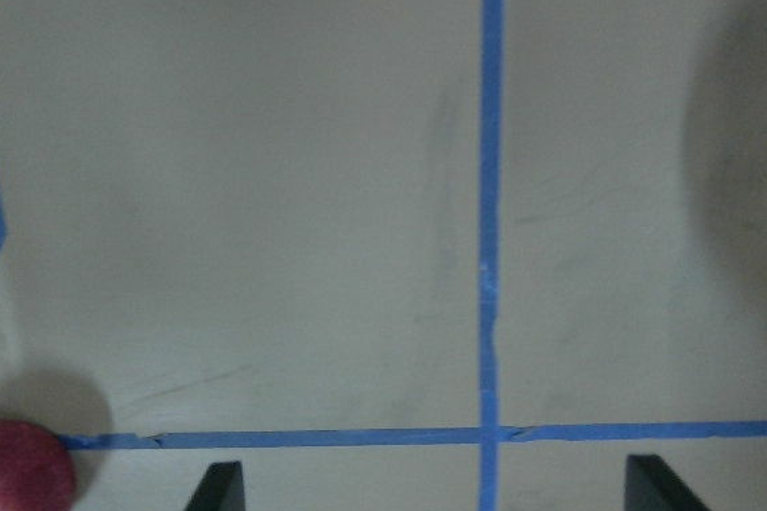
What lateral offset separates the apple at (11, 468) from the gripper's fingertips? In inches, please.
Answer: left 7.6 in
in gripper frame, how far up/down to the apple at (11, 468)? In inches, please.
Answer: down 2.6 in
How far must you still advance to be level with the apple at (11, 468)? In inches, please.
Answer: approximately 5.3 in
